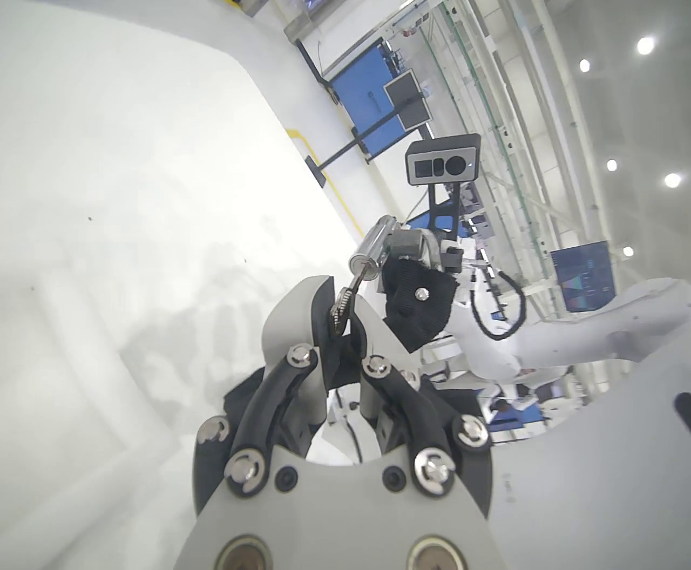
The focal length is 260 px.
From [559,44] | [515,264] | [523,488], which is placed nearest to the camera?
[523,488]

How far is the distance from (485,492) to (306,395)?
5.8 centimetres

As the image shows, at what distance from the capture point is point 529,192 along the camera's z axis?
14.730ft

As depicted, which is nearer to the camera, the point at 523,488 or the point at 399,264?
the point at 399,264

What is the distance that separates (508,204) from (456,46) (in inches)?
107.10

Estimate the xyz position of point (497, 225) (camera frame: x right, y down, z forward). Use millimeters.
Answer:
(2973, -1289, 4759)

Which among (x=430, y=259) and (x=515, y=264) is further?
(x=515, y=264)

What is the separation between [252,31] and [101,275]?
3897 mm

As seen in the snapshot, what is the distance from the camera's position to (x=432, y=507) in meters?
0.052

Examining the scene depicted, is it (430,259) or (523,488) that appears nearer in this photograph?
(430,259)

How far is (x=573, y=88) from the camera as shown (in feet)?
10.404

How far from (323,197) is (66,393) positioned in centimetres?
58.8

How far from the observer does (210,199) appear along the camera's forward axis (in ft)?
1.098

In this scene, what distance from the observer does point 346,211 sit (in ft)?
11.384

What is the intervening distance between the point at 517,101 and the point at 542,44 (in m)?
0.850

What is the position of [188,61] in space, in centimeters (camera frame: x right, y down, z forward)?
(-25.1, -38.9, 40.1)

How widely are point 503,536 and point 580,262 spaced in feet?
12.388

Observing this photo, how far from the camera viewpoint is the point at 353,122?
161.90 inches

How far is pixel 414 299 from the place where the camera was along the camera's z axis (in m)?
0.185

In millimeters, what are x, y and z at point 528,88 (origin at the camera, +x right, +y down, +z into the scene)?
(2970, -3226, 3750)

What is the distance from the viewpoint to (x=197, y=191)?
1.051ft

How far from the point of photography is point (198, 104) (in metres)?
0.383

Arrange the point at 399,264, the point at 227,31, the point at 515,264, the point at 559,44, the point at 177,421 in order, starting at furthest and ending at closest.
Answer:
the point at 515,264 → the point at 559,44 → the point at 227,31 → the point at 177,421 → the point at 399,264
